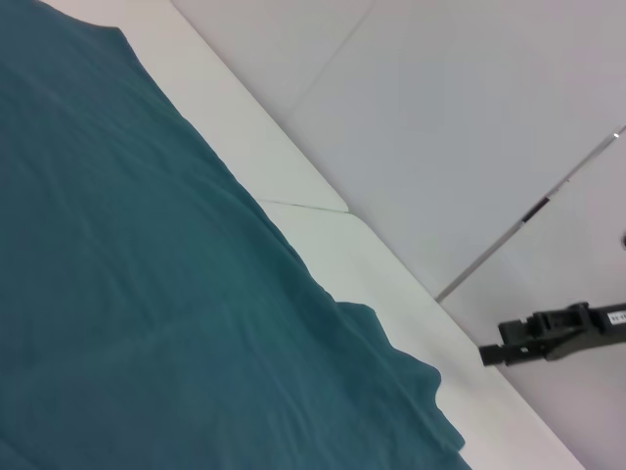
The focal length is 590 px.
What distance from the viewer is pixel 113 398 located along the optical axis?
0.316 metres

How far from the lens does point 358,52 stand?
2.912 feet

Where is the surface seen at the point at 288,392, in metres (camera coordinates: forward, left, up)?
(0.425, 0.013, -0.109)

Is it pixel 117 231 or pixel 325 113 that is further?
pixel 325 113

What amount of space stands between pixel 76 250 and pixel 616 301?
0.627 m

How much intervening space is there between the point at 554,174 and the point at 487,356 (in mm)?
270

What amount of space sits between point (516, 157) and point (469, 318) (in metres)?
0.225

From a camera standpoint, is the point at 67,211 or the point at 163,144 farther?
the point at 163,144

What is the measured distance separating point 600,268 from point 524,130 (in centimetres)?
19.5

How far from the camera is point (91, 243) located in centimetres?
40.0

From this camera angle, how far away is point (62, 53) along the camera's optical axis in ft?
1.935

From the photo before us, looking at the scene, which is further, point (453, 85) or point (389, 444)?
point (453, 85)

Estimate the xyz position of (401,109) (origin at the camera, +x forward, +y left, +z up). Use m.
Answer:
(0.855, -0.136, 0.186)

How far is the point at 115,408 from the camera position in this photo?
0.311m

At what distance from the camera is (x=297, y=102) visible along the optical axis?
3.122 feet

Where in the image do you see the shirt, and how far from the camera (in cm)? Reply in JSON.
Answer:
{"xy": [148, 295], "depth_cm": 40.0}

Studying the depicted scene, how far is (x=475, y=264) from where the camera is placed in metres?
0.812

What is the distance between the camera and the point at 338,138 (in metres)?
0.915
